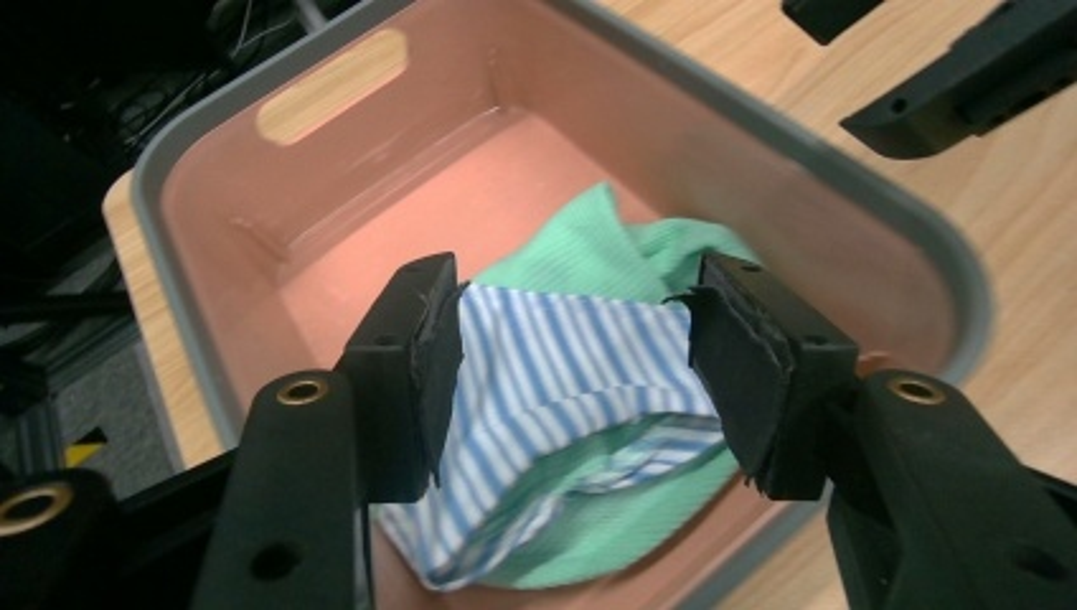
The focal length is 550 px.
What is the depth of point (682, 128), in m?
0.216
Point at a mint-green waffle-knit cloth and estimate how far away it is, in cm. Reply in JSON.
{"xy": [600, 257], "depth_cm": 23.4}
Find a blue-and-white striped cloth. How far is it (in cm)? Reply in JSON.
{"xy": [572, 369], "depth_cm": 21.4}
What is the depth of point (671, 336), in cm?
21.6
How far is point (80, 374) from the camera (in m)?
1.255
